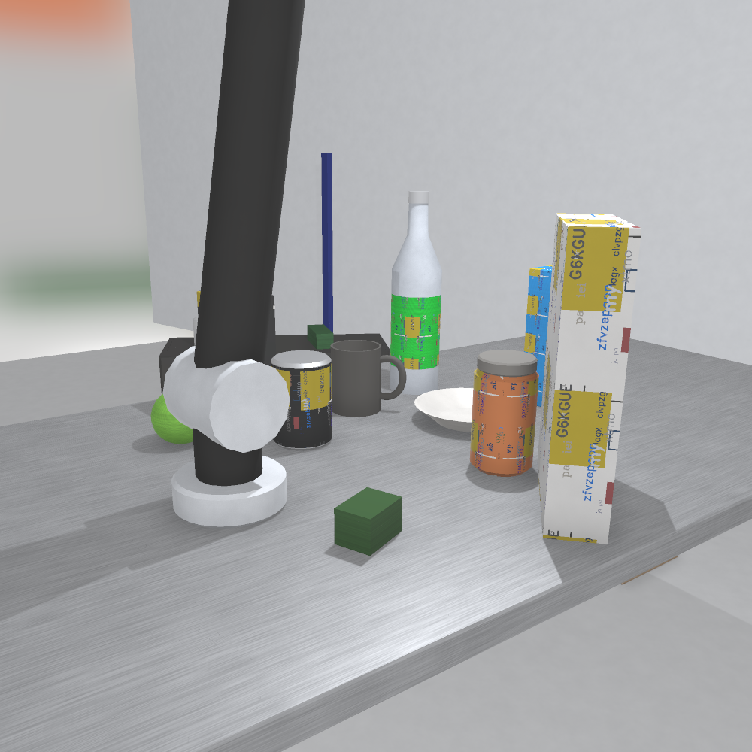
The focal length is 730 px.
I'd like the distance from the camera to the surface at (660, 85). (in millimetres)
Answer: Somewhere near 3412 millimeters.
Quick one: depth of the block at (368, 520), in millimetres?
Answer: The depth is 644 millimeters.
Is the bottle at (416, 304) less than 1800 millimeters away from where the picture was taken? Reply YES or NO.
Answer: YES
Work out whether the mug at (360, 377) or the jar at (504, 412) is the more distant one.
Answer: The mug, it's more distant.
How far is the block at (368, 520) located from the bottle at (416, 304), in millimetres?
Answer: They're about 499 millimeters apart.
So how far away from us is the surface at (453, 56) in this picture, in millimetres?
Answer: The surface at (453, 56) sits about 4010 millimeters away.
What's the depth to the surface at (258, 96), in millimetres?
Answer: The surface at (258, 96) sits about 641 millimeters away.
Between the jar at (504, 412) and the surface at (660, 85), how far is it, in millimetres?
Answer: approx 3194 millimeters
